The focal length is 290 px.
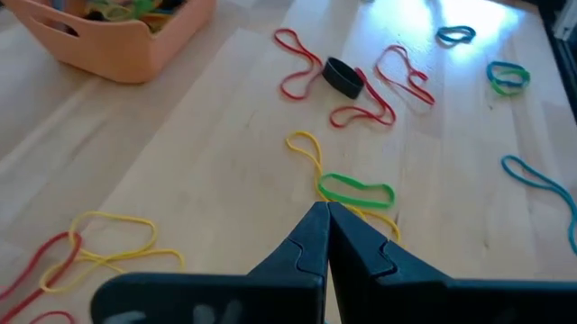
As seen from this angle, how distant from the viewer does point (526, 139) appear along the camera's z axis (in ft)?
1.165

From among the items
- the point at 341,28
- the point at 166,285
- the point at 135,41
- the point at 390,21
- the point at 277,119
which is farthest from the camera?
the point at 390,21

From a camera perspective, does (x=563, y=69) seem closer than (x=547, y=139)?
No

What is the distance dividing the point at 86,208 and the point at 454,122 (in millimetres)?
387

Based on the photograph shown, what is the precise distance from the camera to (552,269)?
0.868ft

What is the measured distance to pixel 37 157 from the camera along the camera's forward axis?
0.791 feet

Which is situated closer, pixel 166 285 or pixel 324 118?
pixel 166 285

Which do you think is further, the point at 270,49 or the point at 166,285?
the point at 270,49

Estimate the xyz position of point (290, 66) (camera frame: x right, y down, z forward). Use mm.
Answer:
(0, -120, 354)

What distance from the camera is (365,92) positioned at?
0.351m

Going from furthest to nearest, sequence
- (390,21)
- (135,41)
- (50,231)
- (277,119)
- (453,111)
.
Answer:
1. (390,21)
2. (453,111)
3. (277,119)
4. (135,41)
5. (50,231)

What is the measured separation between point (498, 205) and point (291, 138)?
220mm

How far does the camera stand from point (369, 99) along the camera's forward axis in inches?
13.58

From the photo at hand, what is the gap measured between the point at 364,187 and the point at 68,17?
0.286 m

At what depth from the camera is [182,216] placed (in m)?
0.235

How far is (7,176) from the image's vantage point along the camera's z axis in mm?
229

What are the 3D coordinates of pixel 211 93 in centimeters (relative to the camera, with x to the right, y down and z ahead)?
(-8.5, -7.7, 31.0)

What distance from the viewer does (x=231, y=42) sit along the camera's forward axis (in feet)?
1.178

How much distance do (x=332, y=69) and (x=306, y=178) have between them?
143mm

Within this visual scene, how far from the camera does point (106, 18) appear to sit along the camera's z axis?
32.3 centimetres

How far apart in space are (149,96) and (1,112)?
12.2cm

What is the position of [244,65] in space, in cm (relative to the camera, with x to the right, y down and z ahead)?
(-5.4, -11.7, 34.1)
